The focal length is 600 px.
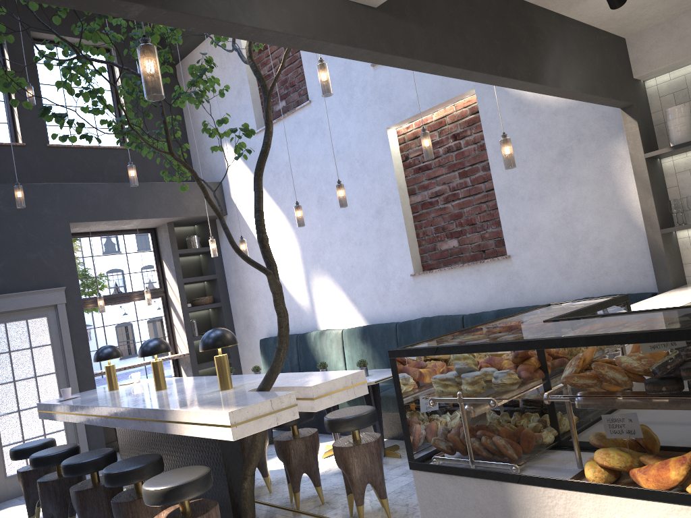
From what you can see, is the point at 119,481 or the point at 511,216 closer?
the point at 119,481

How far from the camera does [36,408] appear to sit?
22.2ft

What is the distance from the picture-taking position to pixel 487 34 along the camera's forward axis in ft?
10.1

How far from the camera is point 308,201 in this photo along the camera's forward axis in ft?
24.5

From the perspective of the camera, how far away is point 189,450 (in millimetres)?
4338

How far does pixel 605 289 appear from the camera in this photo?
4862 millimetres

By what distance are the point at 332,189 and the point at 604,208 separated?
3267mm

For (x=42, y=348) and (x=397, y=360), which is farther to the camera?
(x=42, y=348)

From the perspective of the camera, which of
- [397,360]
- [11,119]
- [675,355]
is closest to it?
[675,355]

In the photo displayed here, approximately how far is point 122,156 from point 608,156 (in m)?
6.69

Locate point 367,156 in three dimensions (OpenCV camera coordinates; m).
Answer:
(0.24, -1.20, 6.66)

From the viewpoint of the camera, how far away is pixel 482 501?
201 cm

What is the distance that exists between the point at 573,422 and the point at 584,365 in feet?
0.59

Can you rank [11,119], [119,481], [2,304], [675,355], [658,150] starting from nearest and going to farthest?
[675,355] → [119,481] → [658,150] → [2,304] → [11,119]

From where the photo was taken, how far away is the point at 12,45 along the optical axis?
7945mm

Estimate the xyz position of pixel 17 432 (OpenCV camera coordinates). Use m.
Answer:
(-3.63, 1.85, 6.62)

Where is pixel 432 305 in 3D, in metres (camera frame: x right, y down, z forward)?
(0.90, 0.42, 6.19)

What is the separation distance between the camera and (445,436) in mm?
2098

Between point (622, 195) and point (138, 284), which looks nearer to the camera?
point (622, 195)

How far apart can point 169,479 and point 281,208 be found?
16.7 feet

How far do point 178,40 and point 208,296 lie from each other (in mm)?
5226

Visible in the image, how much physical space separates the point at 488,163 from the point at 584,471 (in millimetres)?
4333

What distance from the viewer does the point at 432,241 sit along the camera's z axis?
6.30 m
